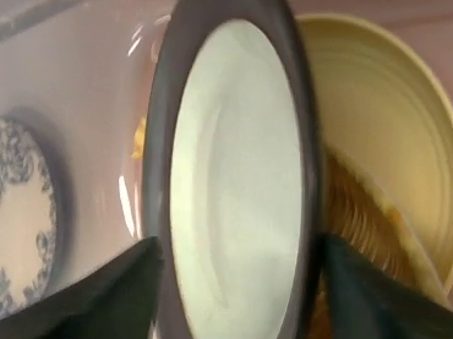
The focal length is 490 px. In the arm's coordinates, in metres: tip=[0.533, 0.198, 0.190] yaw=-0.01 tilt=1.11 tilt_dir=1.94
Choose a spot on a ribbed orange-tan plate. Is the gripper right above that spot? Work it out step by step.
Ribbed orange-tan plate: at (354, 223)
Spot straight below the gripper: (413, 239)
Offset right in the picture ≈ 0.010 m, after correcting for the viewing angle (in raw pixels, the point is left of the landing spot)
Offset up in the picture ≈ 0.007 m
Picture right, in the arm's axes = (cos(yaw), sin(yaw)) = (cos(-0.01), sin(-0.01)) = (1.000, -0.010)
Picture up, in the arm's axes = (-sin(yaw), cos(yaw)) = (0.010, 1.000)
Move = offset right × picture right + offset up × picture up = 0.010 × (1.000, -0.010) + 0.007 × (0.010, 1.000) = (0.010, 0.007) m
New position = tip + move = (0.533, 0.198) + (0.010, 0.007) = (0.543, 0.205) m
Distance to move = √(0.010² + 0.007²) = 0.012 m
Lined up (within 0.02 m)? 0.012 < 0.02, so yes
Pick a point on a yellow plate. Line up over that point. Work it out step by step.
Yellow plate: at (403, 119)
Spot straight below the gripper: (413, 239)
Offset right in the picture ≈ 0.007 m, after correcting for the viewing angle (in raw pixels, the point is left of the landing spot)
Offset up in the picture ≈ 0.061 m
Picture right, in the arm's axes = (cos(yaw), sin(yaw)) = (cos(-0.01), sin(-0.01)) = (1.000, -0.010)
Picture up, in the arm's axes = (-sin(yaw), cos(yaw)) = (0.010, 1.000)
Move = offset right × picture right + offset up × picture up = 0.007 × (1.000, -0.010) + 0.061 × (0.010, 1.000) = (0.008, 0.061) m
New position = tip + move = (0.533, 0.198) + (0.008, 0.061) = (0.541, 0.259) m
Distance to move = √(0.008² + 0.061²) = 0.062 m
Lined up to begin with (within 0.02 m)? 0.062 ≥ 0.02, so no
